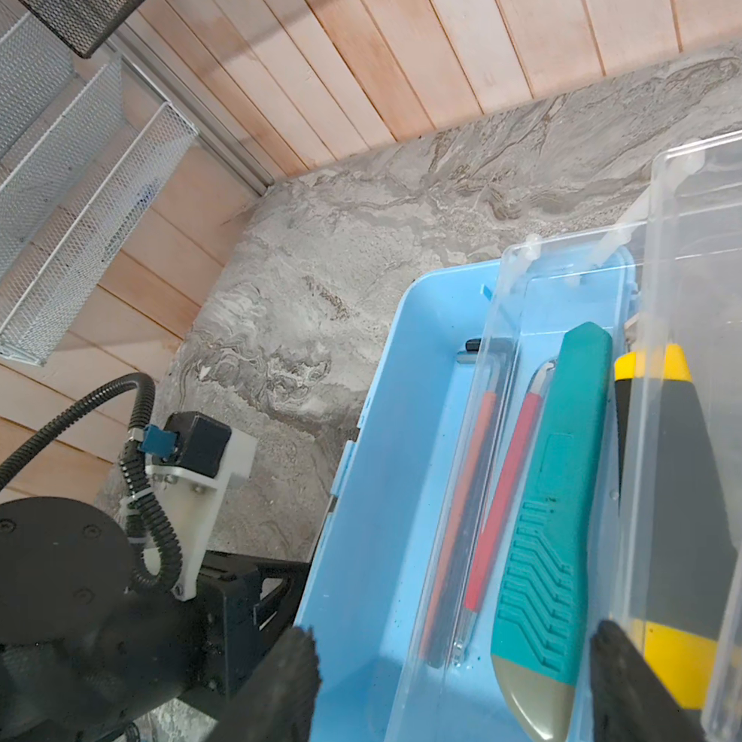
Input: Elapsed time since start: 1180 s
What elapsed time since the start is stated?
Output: The stated elapsed time is 1180 seconds.
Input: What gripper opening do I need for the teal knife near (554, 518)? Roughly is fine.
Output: 29 mm.
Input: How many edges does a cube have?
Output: Twelve edges
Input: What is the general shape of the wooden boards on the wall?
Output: Long and rectangular
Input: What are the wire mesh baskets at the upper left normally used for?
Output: Storing small items
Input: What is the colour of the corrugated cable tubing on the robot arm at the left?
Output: The corrugated cable tubing is black.
